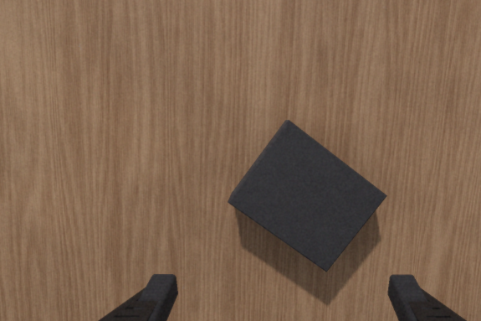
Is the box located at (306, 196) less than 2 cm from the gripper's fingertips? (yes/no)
no
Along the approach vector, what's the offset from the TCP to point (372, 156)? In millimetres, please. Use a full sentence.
The remaining forward travel before the fingers are even with point (372, 156) is 66 mm.
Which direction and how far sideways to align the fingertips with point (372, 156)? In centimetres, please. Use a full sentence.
The lateral shift required before the jaws line up with point (372, 156) is 4.8 cm to the right.
